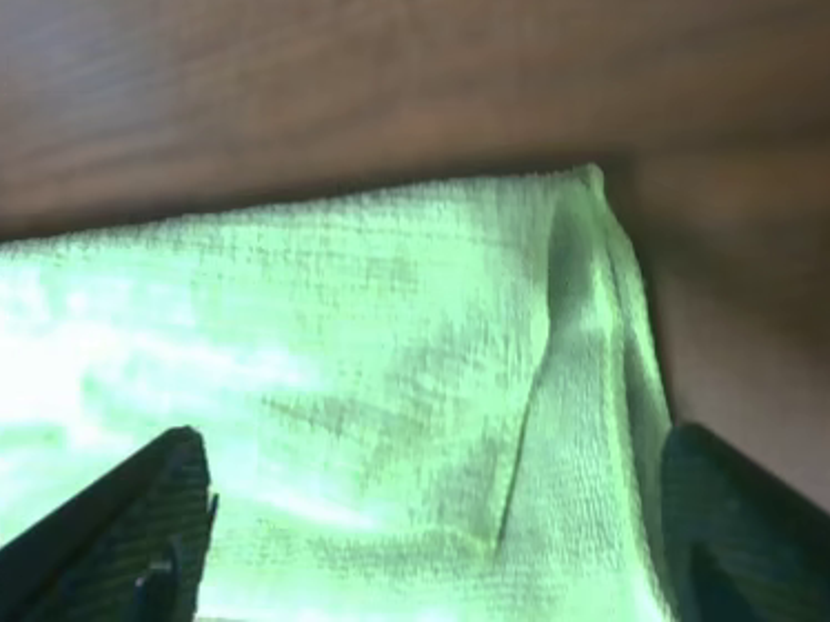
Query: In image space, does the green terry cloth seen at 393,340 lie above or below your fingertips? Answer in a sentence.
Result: In the camera image, the green terry cloth seen at 393,340 is above the fingertips.
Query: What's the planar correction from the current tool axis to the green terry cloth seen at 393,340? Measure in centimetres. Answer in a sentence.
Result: The sideways and vertical offset from the gripper's axis to the green terry cloth seen at 393,340 is 0.7 centimetres left and 2.6 centimetres down.
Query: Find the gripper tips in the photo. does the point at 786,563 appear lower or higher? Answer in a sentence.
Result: The point at 786,563 is lower in the photo.
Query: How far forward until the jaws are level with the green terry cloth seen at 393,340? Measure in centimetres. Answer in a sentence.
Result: The gripper's remaining advance to be level with the green terry cloth seen at 393,340 is 7.1 centimetres.
